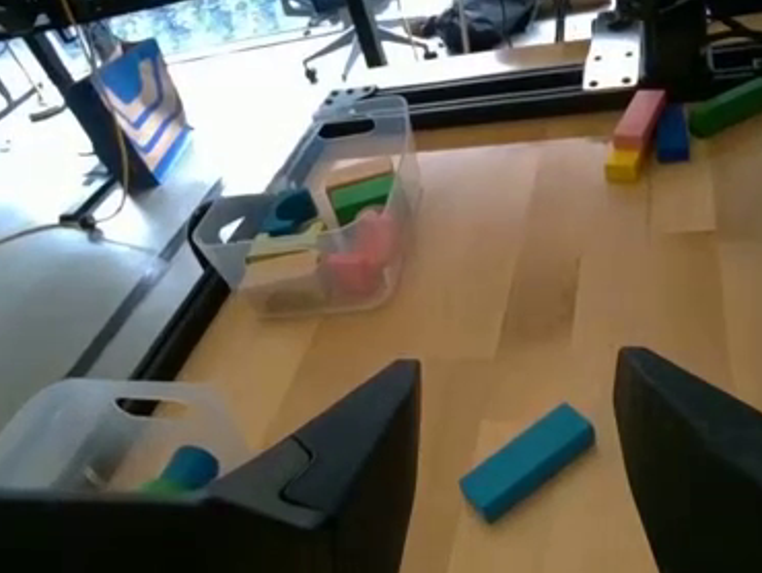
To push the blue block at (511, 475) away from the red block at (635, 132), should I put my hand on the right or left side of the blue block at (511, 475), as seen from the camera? right
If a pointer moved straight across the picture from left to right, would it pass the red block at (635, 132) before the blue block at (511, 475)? no
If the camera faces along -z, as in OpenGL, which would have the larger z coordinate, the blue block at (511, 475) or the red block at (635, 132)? the blue block
